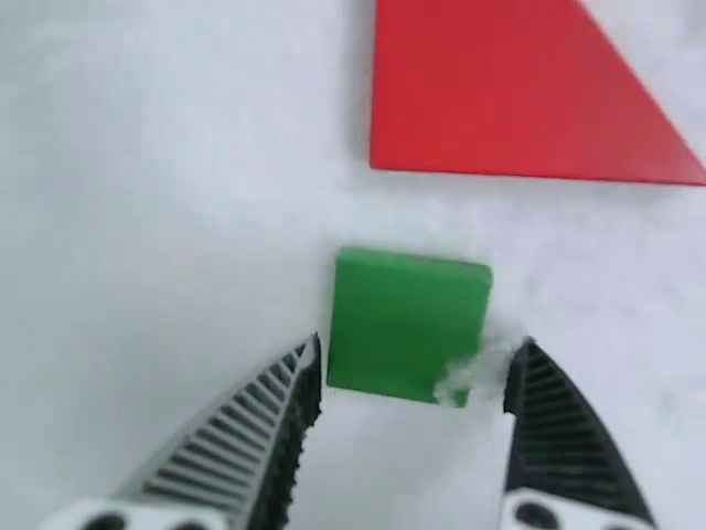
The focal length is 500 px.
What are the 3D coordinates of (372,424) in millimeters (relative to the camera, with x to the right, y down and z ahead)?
(8, 44, 134)

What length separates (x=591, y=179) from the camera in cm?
9.9

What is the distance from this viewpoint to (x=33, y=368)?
143mm

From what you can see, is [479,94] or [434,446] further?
[434,446]

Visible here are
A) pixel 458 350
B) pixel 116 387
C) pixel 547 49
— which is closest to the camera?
pixel 547 49

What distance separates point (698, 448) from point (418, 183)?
9.9cm

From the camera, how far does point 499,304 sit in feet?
0.39

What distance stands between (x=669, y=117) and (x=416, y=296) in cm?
6.2

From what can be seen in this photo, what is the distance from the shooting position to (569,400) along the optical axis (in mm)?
102

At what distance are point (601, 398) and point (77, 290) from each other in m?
0.14

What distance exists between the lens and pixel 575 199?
10.7 cm

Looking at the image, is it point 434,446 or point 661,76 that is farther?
point 434,446

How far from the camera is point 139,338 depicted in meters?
0.13

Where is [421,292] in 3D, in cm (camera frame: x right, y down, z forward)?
(1.8, 0.7, 11.3)

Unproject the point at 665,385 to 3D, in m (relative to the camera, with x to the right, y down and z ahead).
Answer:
(0.078, 0.031, 0.121)

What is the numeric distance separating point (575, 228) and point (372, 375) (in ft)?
0.19

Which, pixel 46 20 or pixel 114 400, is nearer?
pixel 46 20

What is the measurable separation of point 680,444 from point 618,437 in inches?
0.61

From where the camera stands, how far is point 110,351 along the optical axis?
0.14 meters

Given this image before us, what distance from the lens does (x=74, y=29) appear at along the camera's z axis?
0.11 meters

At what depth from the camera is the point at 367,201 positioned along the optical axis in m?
0.11

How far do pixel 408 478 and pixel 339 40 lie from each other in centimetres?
11.3

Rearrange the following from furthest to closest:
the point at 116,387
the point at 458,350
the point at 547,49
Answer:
the point at 116,387, the point at 458,350, the point at 547,49
